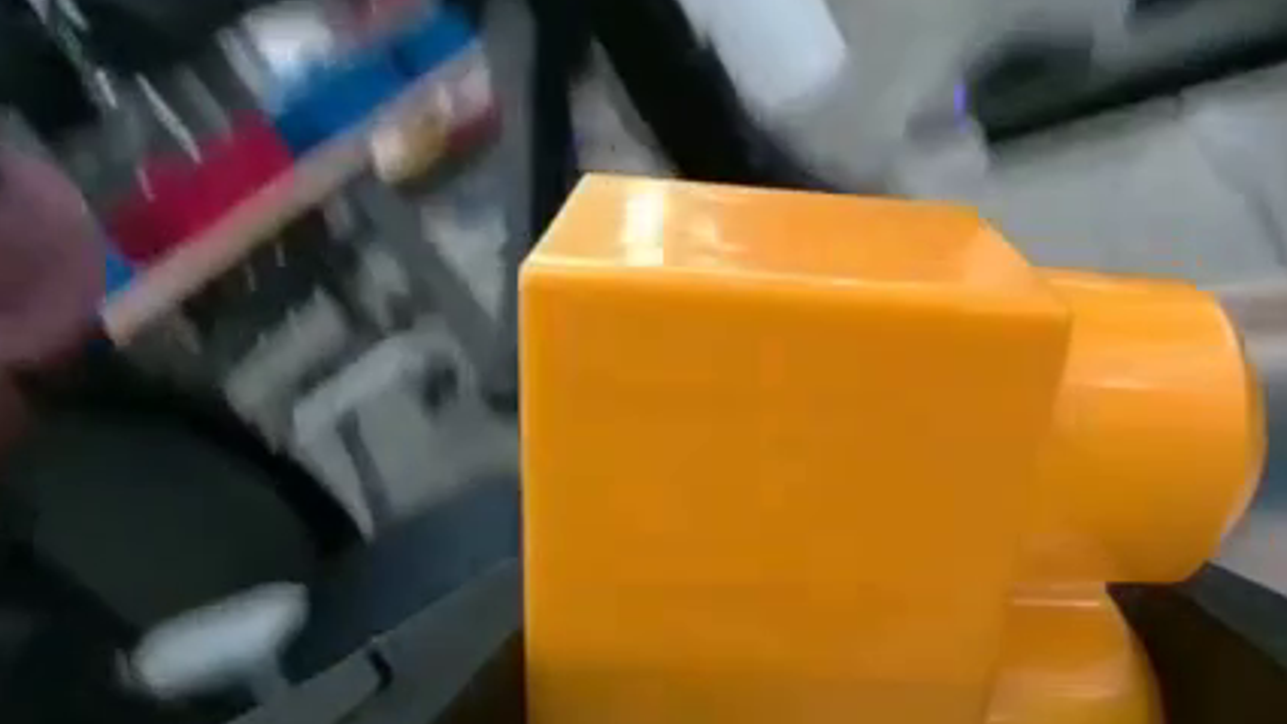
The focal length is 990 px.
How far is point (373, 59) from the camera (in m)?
2.905
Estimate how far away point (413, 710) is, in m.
0.066
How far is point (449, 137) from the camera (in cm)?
336.9
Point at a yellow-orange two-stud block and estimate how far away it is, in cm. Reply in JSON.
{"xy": [885, 434], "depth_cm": 7.1}
